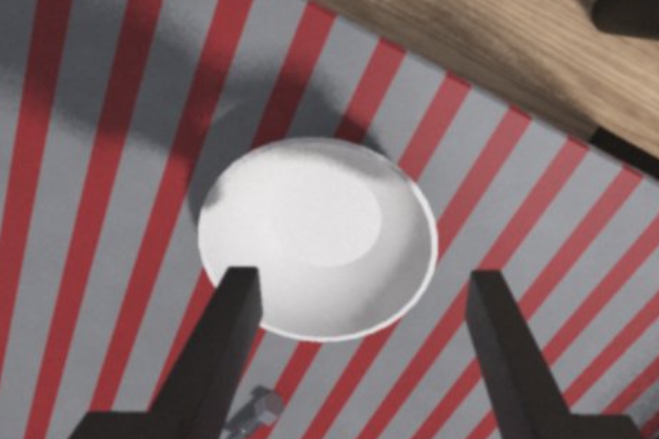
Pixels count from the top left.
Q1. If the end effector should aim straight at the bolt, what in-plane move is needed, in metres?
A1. left 0.086 m; down 0.183 m

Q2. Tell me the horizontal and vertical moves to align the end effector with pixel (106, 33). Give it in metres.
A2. left 0.133 m; up 0.090 m

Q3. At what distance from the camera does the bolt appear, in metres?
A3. 0.309 m

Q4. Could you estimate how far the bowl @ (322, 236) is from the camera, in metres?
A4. 0.257 m

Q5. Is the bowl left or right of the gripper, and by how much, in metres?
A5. left 0.028 m

